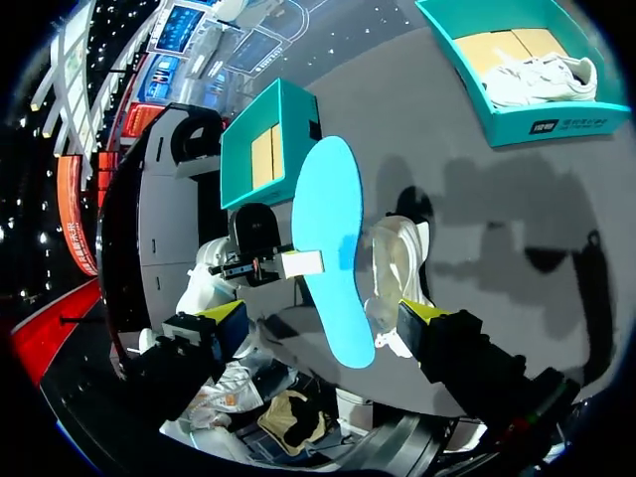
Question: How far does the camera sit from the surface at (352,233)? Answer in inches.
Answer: Somewhere near 7 in.

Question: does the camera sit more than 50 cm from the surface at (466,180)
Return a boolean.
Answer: false

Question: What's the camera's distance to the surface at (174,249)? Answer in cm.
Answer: Approximately 204 cm.

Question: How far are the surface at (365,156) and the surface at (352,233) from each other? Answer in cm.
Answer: My estimate is 33 cm.

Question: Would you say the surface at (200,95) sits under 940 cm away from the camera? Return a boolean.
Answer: true

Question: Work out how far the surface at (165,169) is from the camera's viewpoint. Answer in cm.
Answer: 197 cm.

